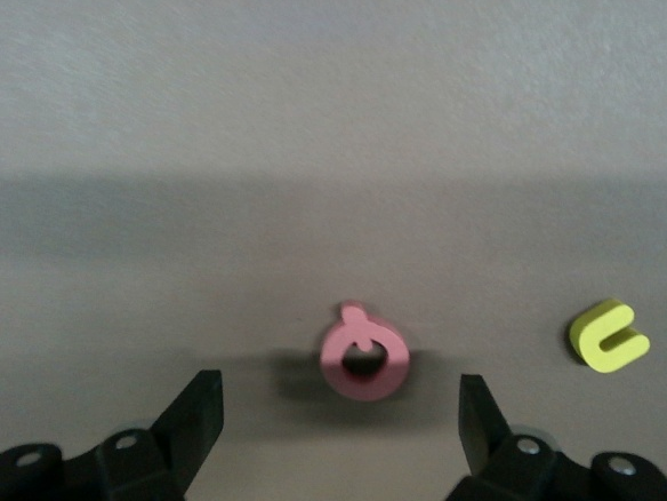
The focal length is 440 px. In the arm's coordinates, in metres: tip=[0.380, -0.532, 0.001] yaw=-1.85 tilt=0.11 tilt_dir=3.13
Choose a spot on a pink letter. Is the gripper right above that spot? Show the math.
Pink letter: at (362, 355)
Where the gripper would land: (341, 394)
Gap right in the image ≈ 0.008 m
Gap up in the image ≈ 0.013 m
Image right, in the arm's axes = (cos(yaw), sin(yaw)) = (cos(-1.85), sin(-1.85)) = (-0.276, -0.961)
Image up, in the arm's axes = (-sin(yaw), cos(yaw)) = (0.961, -0.276)
Move = gap right × image right + gap up × image up = 0.008 × (-0.276, -0.961) + 0.013 × (0.961, -0.276) = (0.010, -0.011) m
New position = tip + move = (0.380, -0.532) + (0.010, -0.011) = (0.390, -0.543) m
Distance to move = √(0.010² + (-0.011)²) = 0.015 m
Lined up (within 0.02 m)? 0.015 < 0.02, so yes
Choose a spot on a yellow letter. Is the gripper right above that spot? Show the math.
Yellow letter: at (610, 336)
Where the gripper would land: (341, 394)
Gap right in the image ≈ 0.104 m
Gap up in the image ≈ 0.017 m
Image right, in the arm's axes = (cos(yaw), sin(yaw)) = (cos(-1.85), sin(-1.85)) = (-0.276, -0.961)
Image up, in the arm's axes = (-sin(yaw), cos(yaw)) = (0.961, -0.276)
Move = gap right × image right + gap up × image up = 0.104 × (-0.276, -0.961) + 0.017 × (0.961, -0.276) = (-0.012, -0.105) m
New position = tip + move = (0.380, -0.532) + (-0.012, -0.105) = (0.368, -0.637) m
Distance to move = √((-0.012)² + (-0.105)²) = 0.106 m
Lined up (within 0.02 m)? 0.106 ≥ 0.02, so no
